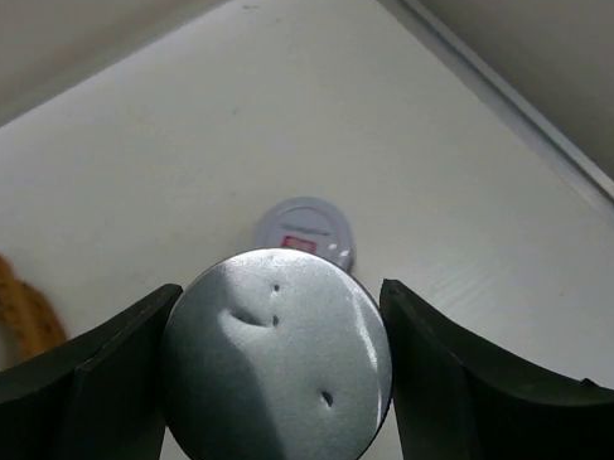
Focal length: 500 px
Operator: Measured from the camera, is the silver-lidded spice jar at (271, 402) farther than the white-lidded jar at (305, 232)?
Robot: No.
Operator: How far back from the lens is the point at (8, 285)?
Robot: Roughly 353 mm.
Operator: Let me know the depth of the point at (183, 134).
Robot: Roughly 470 mm.
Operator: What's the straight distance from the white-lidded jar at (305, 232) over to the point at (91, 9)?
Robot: Roughly 369 mm.
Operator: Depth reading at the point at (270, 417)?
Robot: Roughly 109 mm.
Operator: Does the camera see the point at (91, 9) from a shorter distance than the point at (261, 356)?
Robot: No.
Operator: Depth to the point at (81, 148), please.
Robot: Roughly 481 mm.
